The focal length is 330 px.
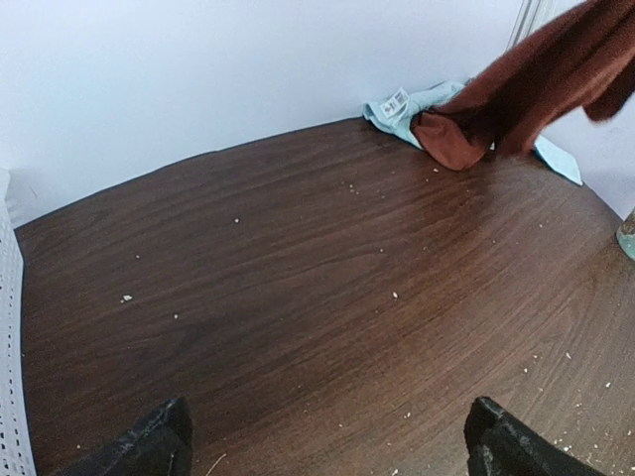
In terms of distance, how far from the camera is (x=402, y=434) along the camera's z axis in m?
0.226

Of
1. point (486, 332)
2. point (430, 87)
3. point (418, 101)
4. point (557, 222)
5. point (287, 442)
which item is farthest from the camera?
point (430, 87)

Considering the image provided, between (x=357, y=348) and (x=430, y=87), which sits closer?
(x=357, y=348)

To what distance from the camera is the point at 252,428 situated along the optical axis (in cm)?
21.8

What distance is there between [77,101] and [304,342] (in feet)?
1.126

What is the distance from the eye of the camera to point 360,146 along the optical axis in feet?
1.509

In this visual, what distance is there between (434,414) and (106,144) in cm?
43.8

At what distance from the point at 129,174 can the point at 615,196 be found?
2.800ft

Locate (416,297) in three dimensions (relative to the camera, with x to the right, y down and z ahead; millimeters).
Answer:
(86, 48, 308)

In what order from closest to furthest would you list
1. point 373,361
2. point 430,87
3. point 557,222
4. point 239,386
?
point 239,386
point 373,361
point 557,222
point 430,87

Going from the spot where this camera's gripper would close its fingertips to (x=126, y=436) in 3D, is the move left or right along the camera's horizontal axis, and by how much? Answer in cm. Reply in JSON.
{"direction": "left", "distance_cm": 5.1}

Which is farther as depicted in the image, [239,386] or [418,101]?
[418,101]

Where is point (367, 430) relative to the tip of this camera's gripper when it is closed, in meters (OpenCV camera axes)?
(0.030, 0.086, 0.134)

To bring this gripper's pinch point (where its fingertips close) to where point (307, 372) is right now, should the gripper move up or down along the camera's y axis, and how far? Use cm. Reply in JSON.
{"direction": "down", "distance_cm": 4.6}

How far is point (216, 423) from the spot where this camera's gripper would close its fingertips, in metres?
0.167

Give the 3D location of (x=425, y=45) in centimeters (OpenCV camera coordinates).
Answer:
(16.4, -33.6, 46.7)

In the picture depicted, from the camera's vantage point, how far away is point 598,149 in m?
0.504

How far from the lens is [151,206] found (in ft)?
1.129

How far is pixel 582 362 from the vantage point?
0.899ft

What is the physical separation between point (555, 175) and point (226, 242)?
0.564 metres

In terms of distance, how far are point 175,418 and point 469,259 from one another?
33.6 centimetres

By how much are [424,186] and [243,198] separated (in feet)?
0.747

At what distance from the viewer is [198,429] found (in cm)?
21.1

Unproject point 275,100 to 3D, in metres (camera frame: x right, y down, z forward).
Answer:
(-0.068, -0.198, 0.416)

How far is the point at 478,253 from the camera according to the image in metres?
0.354

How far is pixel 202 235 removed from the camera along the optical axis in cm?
32.7

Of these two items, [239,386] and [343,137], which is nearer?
[239,386]
